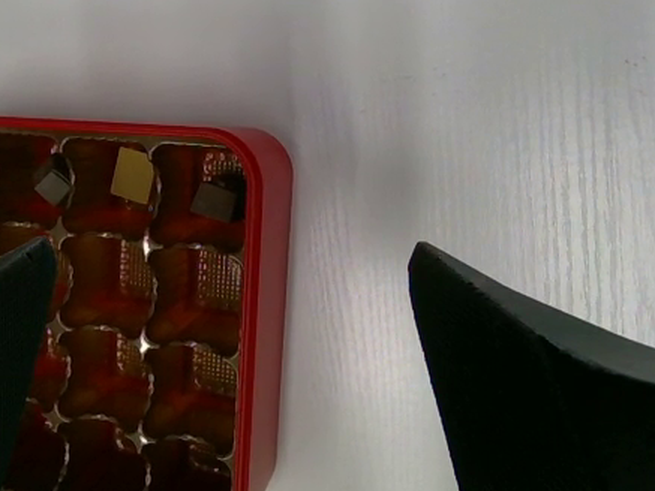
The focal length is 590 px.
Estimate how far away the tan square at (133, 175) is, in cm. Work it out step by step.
Physical size ≈ 2.0 cm
Opposite edges: (114, 171), (154, 180)
Size in the image = √((154 - 114)² + (180 - 171)²) = 41 px
Distance from the camera = focal length × physical size / size in the image = 590 × 2.0 / 41 = 28.8 cm
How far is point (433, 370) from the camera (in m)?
0.132
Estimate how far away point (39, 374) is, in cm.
30.5
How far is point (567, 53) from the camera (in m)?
0.232
